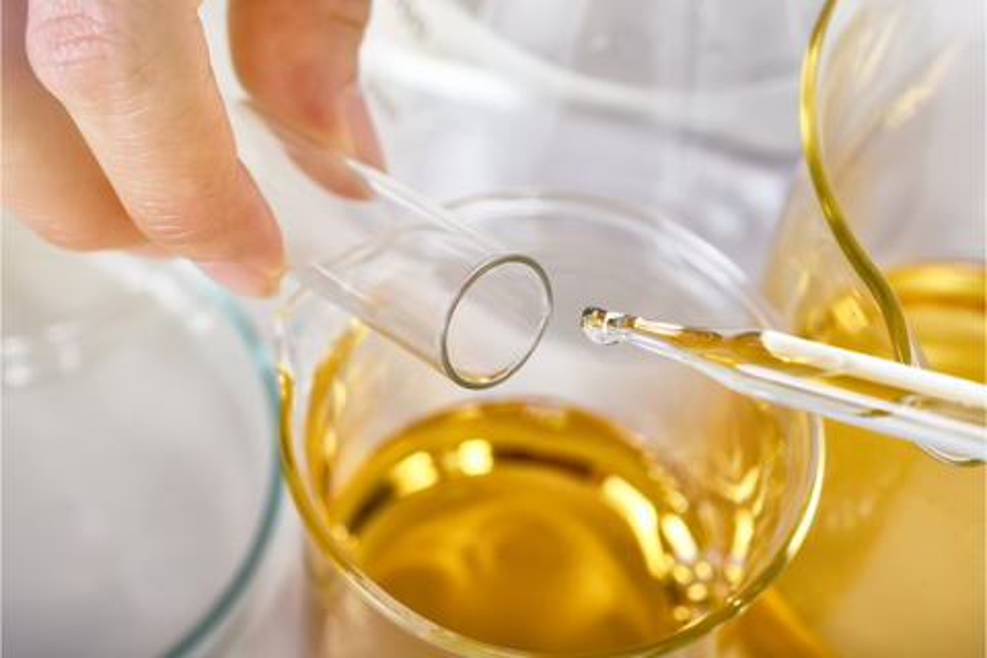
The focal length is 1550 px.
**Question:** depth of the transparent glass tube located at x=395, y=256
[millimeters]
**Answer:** The transparent glass tube located at x=395, y=256 sits about 171 millimeters away.

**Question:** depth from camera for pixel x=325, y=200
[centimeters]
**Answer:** The depth is 17.8 centimeters.

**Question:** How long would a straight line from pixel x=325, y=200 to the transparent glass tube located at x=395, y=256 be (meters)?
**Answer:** Roughly 0.013 meters in a straight line.

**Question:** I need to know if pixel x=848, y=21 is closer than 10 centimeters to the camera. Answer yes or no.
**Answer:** no

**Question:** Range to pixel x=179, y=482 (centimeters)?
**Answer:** 21.0 centimeters.

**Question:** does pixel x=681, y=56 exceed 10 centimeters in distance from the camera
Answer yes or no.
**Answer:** yes

